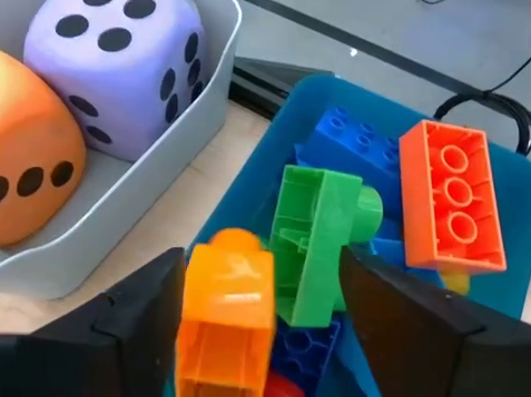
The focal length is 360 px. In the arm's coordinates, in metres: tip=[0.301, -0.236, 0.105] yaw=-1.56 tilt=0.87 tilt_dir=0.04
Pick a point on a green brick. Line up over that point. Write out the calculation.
Green brick: pixel (321, 244)
Going straight down, the gripper lands at: (259, 268)
Gap right in the picture ~ 0.025 m
Gap up in the picture ~ 0.015 m
Picture right, in the arm's axes = (cos(yaw), sin(yaw)) = (cos(-1.56), sin(-1.56)) = (0.011, -1.000)
Picture up, in the arm's axes = (-sin(yaw), cos(yaw)) = (1.000, 0.011)
Move = gap right * picture right + gap up * picture up = 0.025 * (0.011, -1.000) + 0.015 * (1.000, 0.011) = (0.015, -0.025) m
New position = tip + move = (0.301, -0.236) + (0.015, -0.025) = (0.316, -0.261) m
Length of the move = sqrt(0.015**2 + (-0.025)**2) = 0.029 m
Lined up already (within 0.02 m)? 0.029 >= 0.02, so no
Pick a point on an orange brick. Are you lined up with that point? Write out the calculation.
Orange brick: pixel (227, 308)
Going straight down, the gripper lands at: (259, 268)
Gap right in the picture ~ -0.009 m
Gap up in the picture ~ -0.013 m
Picture right, in the arm's axes = (cos(yaw), sin(yaw)) = (cos(-1.56), sin(-1.56)) = (0.011, -1.000)
Picture up, in the arm's axes = (-sin(yaw), cos(yaw)) = (1.000, 0.011)
Move = gap right * picture right + gap up * picture up = -0.009 * (0.011, -1.000) + (-0.013) * (1.000, 0.011) = (-0.013, 0.009) m
New position = tip + move = (0.301, -0.236) + (-0.013, 0.009) = (0.288, -0.227) m
Length of the move = sqrt((-0.013)**2 + 0.009**2) = 0.016 m
Lined up (within 0.02 m)? 0.016 < 0.02, so yes
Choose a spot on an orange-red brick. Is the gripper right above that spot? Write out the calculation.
Orange-red brick: pixel (449, 197)
Going straight down, the gripper lands at: (259, 268)
Gap right in the picture ~ 0.085 m
Gap up in the picture ~ 0.040 m
Picture right, in the arm's axes = (cos(yaw), sin(yaw)) = (cos(-1.56), sin(-1.56)) = (0.011, -1.000)
Picture up, in the arm's axes = (-sin(yaw), cos(yaw)) = (1.000, 0.011)
Move = gap right * picture right + gap up * picture up = 0.085 * (0.011, -1.000) + 0.040 * (1.000, 0.011) = (0.041, -0.085) m
New position = tip + move = (0.301, -0.236) + (0.041, -0.085) = (0.342, -0.321) m
Length of the move = sqrt(0.041**2 + (-0.085)**2) = 0.094 m
Lined up (within 0.02 m)? 0.094 >= 0.02, so no
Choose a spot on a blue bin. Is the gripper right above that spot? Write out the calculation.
Blue bin: pixel (527, 208)
Going straight down, the gripper lands at: (259, 268)
Gap right in the picture ~ 0.129 m
Gap up in the picture ~ 0.042 m
Picture right, in the arm's axes = (cos(yaw), sin(yaw)) = (cos(-1.56), sin(-1.56)) = (0.011, -1.000)
Picture up, in the arm's axes = (-sin(yaw), cos(yaw)) = (1.000, 0.011)
Move = gap right * picture right + gap up * picture up = 0.129 * (0.011, -1.000) + 0.042 * (1.000, 0.011) = (0.043, -0.129) m
New position = tip + move = (0.301, -0.236) + (0.043, -0.129) = (0.344, -0.365) m
Length of the move = sqrt(0.043**2 + (-0.129)**2) = 0.136 m
Lined up (within 0.02 m)? 0.136 >= 0.02, so no
